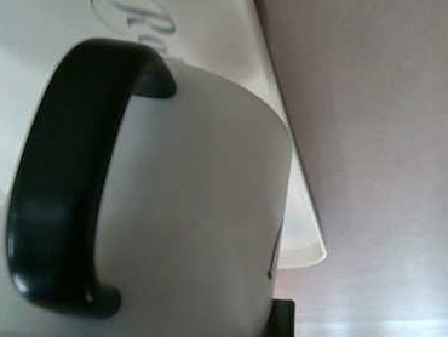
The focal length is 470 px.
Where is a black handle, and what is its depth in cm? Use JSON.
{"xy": [70, 142], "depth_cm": 8.9}
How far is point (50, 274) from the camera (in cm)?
8.4
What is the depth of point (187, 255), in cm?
11.5
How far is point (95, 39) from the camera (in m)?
0.103
